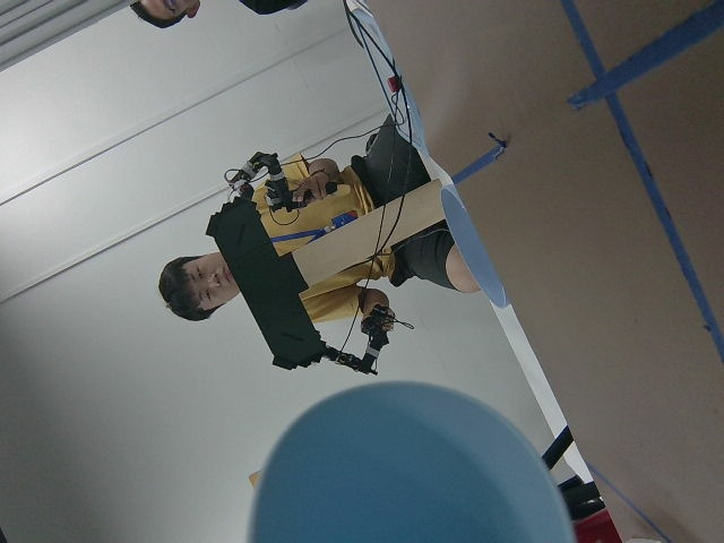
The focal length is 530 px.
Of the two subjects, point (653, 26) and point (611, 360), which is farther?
point (611, 360)

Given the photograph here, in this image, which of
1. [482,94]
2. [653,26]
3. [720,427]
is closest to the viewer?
[653,26]

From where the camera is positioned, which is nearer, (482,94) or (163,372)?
(482,94)

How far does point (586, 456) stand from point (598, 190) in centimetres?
48.7

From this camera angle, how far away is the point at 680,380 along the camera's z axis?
1.094ft

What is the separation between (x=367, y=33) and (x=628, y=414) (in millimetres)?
877

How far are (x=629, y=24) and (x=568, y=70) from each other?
2.49 inches

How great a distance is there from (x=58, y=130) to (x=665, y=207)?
284.0cm

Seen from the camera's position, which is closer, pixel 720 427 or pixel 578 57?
pixel 578 57

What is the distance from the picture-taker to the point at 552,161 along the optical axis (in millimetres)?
359

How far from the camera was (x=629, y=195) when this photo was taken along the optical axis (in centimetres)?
28.8

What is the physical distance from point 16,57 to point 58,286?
2.194m

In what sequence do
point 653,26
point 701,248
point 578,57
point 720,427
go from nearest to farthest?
point 653,26 < point 701,248 < point 578,57 < point 720,427

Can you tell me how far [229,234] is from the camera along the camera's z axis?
124.4 centimetres

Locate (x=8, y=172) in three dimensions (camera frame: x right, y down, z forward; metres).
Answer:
(-1.704, -0.491, 2.519)

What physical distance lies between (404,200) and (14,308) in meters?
2.228

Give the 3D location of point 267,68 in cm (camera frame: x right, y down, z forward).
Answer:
(-45.1, -97.8, 249.7)

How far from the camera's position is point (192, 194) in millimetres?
2519

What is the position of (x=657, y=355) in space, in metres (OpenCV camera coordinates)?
(0.195, 0.054, 0.347)

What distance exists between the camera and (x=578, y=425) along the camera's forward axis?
0.639 m

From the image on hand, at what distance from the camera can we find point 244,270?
4.092ft

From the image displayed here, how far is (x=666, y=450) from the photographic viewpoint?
0.408m

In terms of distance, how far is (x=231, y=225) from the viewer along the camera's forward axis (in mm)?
1244
